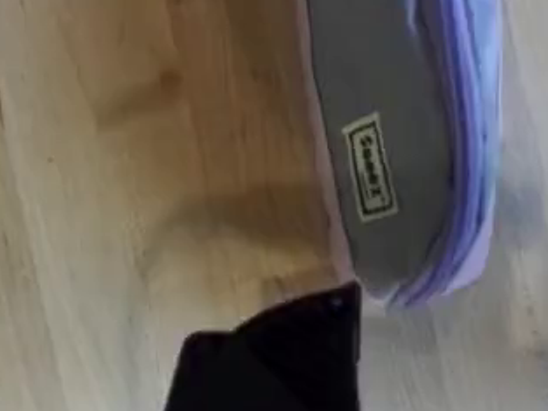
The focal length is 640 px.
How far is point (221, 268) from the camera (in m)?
0.314
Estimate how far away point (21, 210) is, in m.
0.315
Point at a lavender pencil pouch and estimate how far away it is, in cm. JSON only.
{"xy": [398, 7], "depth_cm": 22.1}
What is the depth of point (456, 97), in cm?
21.3
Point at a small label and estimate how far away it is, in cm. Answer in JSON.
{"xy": [363, 135], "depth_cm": 25.3}
